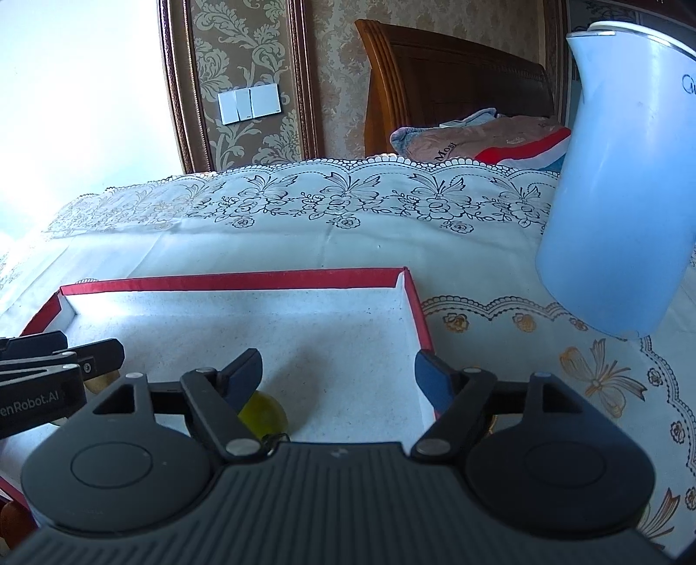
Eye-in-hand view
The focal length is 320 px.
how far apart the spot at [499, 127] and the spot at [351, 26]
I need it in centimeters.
69.0 centimeters.
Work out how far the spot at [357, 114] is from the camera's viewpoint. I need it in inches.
40.9 inches.
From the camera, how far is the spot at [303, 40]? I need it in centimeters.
75.3 centimeters.
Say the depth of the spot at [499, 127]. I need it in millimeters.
1090 millimeters.
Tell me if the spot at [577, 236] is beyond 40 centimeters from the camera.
No.
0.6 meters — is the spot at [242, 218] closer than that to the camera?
Yes.
